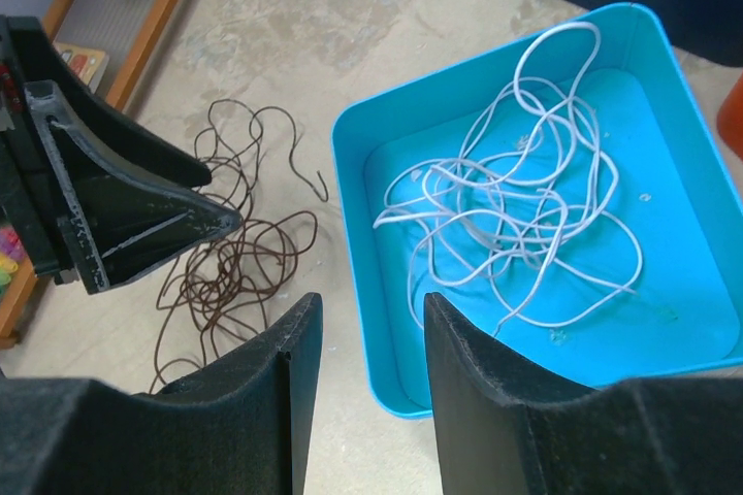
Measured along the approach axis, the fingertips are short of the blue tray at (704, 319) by 3.6cm.
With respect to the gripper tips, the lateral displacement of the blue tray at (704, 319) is 17.1cm to the right.
